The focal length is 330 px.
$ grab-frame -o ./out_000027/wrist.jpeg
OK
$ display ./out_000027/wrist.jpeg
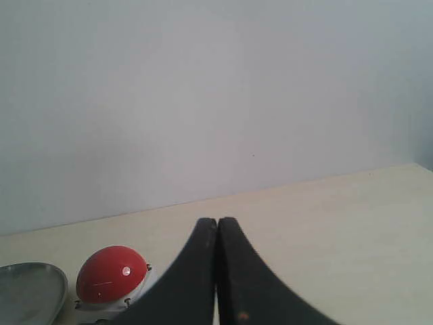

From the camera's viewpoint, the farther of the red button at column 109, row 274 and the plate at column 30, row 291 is the plate.
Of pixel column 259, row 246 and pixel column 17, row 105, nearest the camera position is pixel column 259, row 246.
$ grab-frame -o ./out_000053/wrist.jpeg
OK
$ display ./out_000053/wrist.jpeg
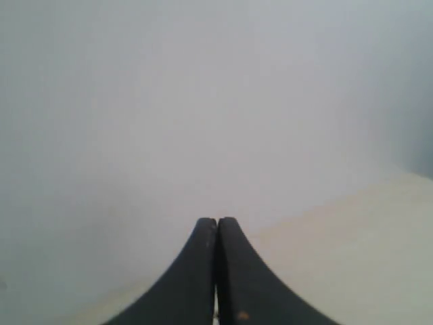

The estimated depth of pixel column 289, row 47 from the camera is 0.645 metres.
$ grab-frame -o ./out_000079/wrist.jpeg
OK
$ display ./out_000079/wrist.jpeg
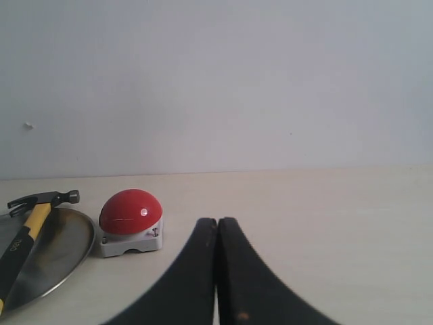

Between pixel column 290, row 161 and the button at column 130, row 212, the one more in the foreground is the button at column 130, row 212.
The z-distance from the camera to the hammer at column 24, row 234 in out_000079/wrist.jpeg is 0.475 metres.
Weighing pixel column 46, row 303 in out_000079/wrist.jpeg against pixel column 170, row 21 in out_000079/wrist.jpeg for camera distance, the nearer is pixel column 46, row 303 in out_000079/wrist.jpeg.
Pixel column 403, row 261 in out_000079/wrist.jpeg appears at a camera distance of 0.442 metres.
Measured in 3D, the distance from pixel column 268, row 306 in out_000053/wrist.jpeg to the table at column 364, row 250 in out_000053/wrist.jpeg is 0.551 metres.
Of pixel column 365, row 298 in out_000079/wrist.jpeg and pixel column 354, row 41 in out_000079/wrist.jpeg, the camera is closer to pixel column 365, row 298 in out_000079/wrist.jpeg.
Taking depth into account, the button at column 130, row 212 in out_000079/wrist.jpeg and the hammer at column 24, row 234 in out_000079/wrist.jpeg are 0.160 metres apart.
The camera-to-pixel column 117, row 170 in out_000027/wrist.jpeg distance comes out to 0.689 metres.
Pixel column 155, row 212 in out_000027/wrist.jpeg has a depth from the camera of 0.710 metres.
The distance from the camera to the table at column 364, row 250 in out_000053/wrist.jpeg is 0.548 metres.
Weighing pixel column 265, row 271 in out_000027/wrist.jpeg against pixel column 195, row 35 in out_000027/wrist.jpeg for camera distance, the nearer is pixel column 265, row 271 in out_000027/wrist.jpeg.
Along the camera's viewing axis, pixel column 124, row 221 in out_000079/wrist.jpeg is 0.444 metres out.
